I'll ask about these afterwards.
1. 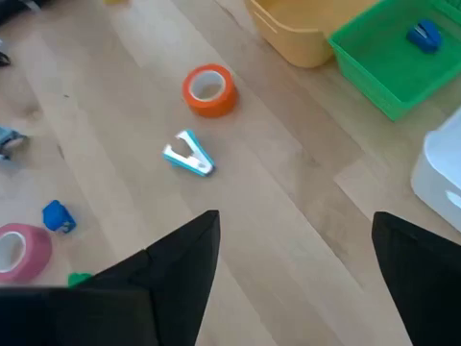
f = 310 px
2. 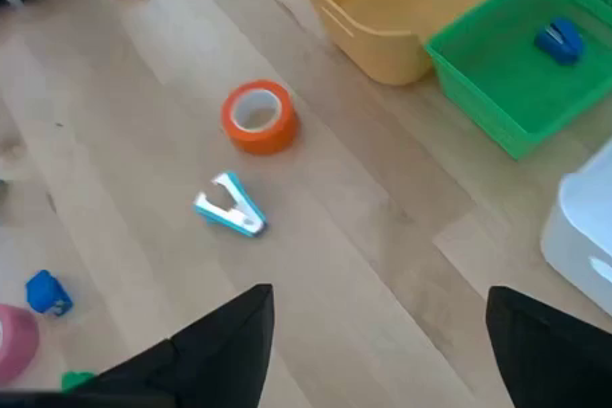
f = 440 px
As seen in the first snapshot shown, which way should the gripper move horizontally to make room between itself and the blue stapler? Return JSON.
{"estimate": "left"}
